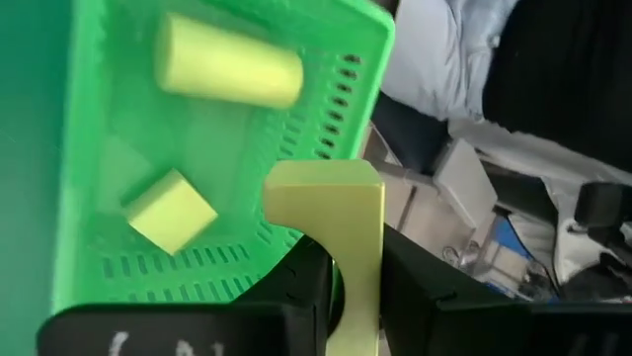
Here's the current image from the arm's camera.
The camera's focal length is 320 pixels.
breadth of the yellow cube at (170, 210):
31 mm
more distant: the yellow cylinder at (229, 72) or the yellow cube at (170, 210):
the yellow cube
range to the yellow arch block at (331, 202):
81 mm
